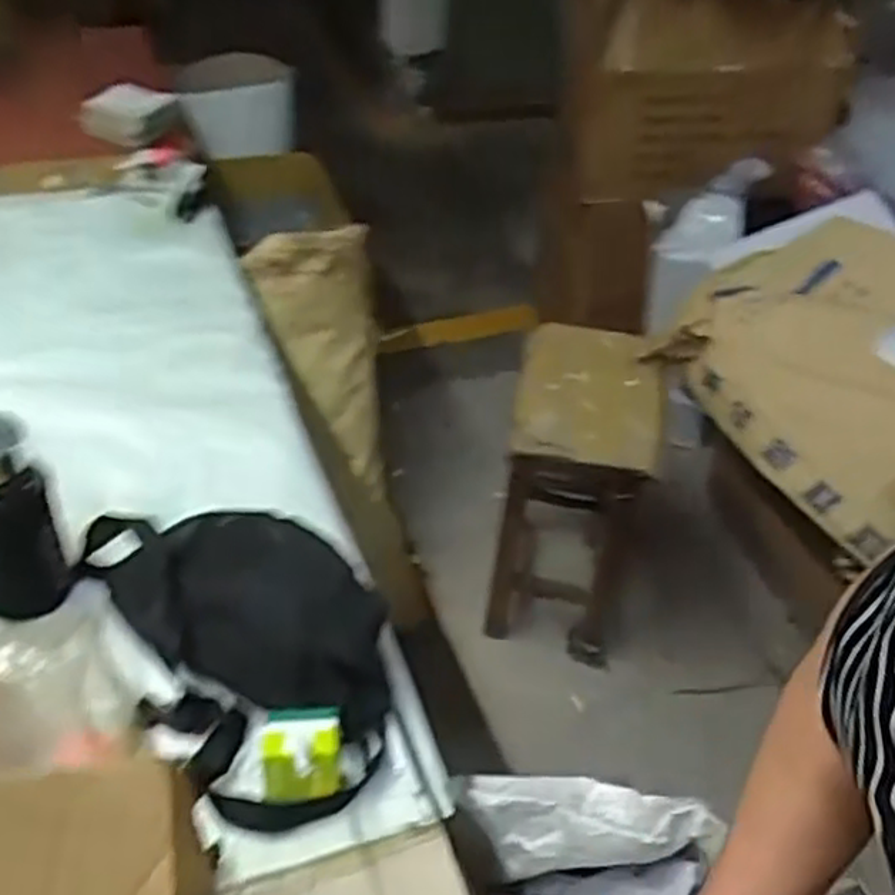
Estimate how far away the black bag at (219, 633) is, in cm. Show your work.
Opposite edges: (243, 511), (243, 829)
True size: about 25.3 cm
Size in the image = 829 - 511 = 318 px
Focal length: about 900 px
Depth = focal length * true size / size in the image = 900 * 25.3 / 318 = 71.6 cm
